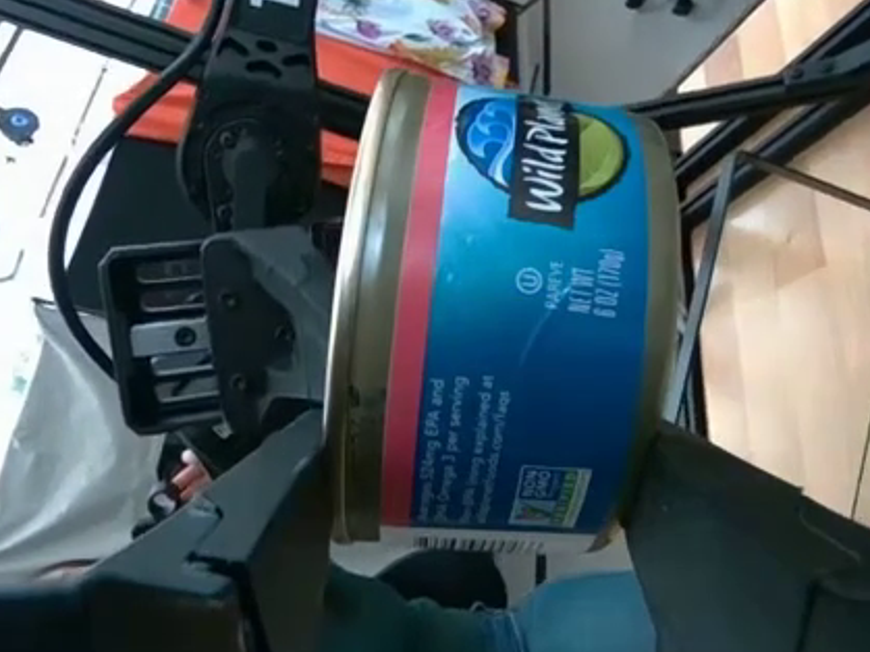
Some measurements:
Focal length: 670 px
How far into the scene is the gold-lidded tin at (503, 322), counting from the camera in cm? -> 9 cm
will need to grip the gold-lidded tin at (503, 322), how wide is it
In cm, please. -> 4 cm
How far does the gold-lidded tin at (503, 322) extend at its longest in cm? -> 7 cm
